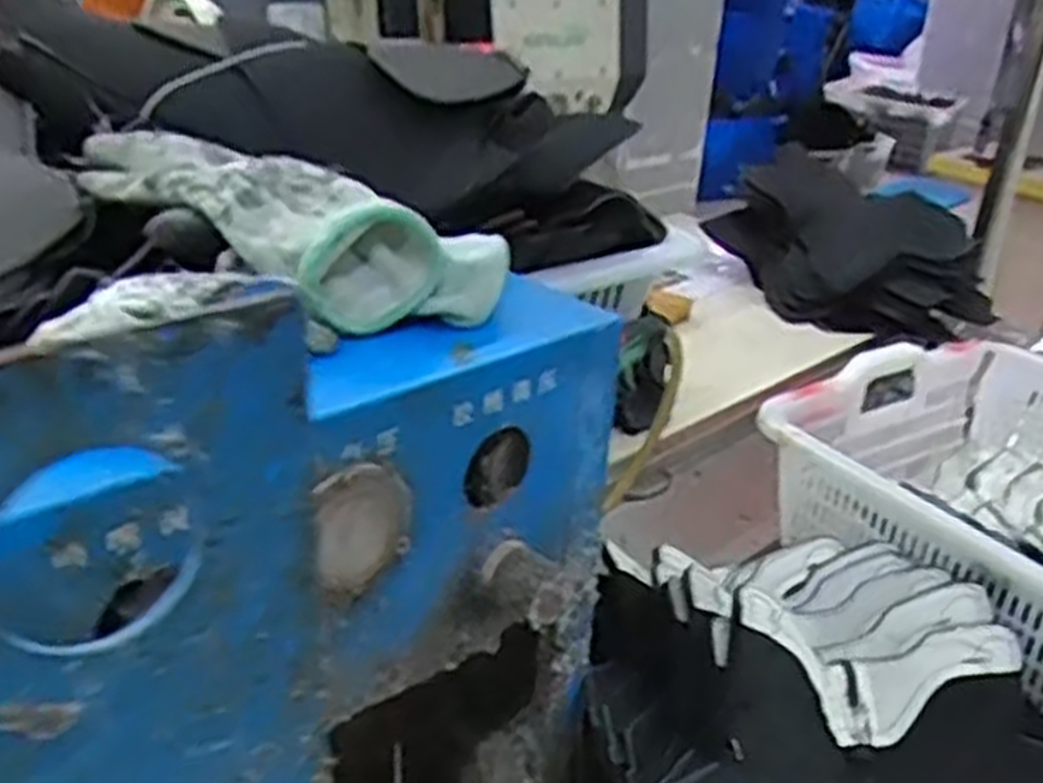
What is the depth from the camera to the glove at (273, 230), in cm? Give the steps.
Edge pixels: (81, 155), (492, 315)
Actual span across the view ~ 20.5 cm
Span in pixels = sqrt((492 - 81)**2 + (315 - 155)**2) = 441 px
Focal length ~ 1080 px
Distance = focal length * actual span / span in pixels = 1080 * 20.5 / 441 = 50.2 cm
